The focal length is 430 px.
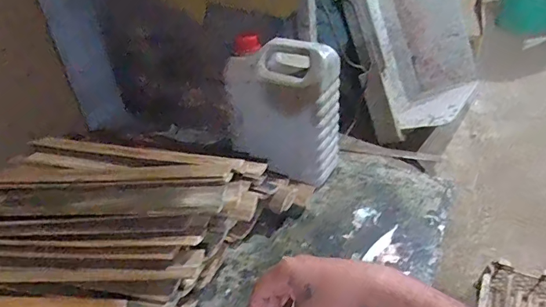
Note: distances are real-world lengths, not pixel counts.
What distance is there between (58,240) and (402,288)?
0.398 meters

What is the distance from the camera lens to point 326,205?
678 millimetres

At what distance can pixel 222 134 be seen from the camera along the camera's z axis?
896 millimetres

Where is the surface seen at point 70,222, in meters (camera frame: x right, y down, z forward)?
(-0.248, 0.085, 0.527)

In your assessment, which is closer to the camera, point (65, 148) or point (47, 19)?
point (65, 148)

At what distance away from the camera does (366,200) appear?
686mm

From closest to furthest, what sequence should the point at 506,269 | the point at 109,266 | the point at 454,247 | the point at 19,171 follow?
the point at 109,266
the point at 19,171
the point at 506,269
the point at 454,247

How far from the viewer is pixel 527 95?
1.293m

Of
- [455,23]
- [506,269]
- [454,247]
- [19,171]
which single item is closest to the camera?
[19,171]

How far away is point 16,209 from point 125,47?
0.429m

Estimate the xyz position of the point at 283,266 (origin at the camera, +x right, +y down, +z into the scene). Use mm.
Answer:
(11, 117, 445)

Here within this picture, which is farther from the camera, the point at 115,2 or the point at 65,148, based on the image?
the point at 115,2

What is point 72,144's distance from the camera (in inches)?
26.24

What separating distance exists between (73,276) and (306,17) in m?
0.500

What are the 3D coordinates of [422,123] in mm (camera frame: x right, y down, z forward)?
(381, -77, 1093)

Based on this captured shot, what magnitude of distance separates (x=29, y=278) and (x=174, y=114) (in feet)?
1.599

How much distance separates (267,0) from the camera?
2.239 ft

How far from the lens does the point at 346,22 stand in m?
1.126

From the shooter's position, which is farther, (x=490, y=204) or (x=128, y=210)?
(x=490, y=204)

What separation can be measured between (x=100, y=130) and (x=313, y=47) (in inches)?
22.27

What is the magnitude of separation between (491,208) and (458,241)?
4.87 inches

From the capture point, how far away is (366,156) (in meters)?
1.105

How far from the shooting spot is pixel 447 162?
1161 mm
